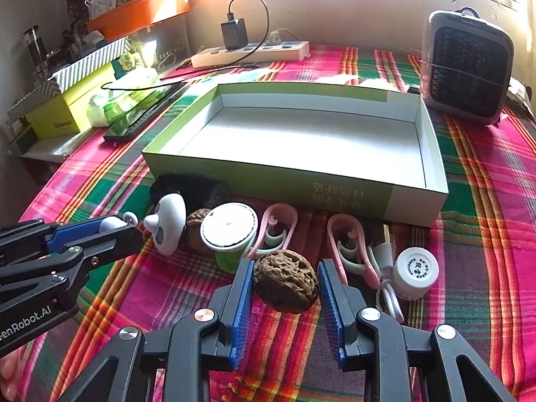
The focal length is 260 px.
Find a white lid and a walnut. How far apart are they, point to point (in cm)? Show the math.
White lid: pixel (415, 269), depth: about 12.4 cm
Walnut: pixel (284, 278), depth: about 10.1 cm
Offset in the image plane: about 7.2 cm
Depth offset = 12.4 - 10.1 = 2.3 cm
Total distance = sqrt(offset in the image plane^2 + depth offset^2) = sqrt(7.2^2 + 2.3^2) = 7.6 cm
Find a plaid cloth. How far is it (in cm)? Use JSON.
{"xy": [284, 388], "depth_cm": 10.5}
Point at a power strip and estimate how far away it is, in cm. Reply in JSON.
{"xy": [286, 49], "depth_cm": 41.7}
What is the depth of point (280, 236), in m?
0.152
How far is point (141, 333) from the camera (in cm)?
6.5
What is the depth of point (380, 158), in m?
0.212
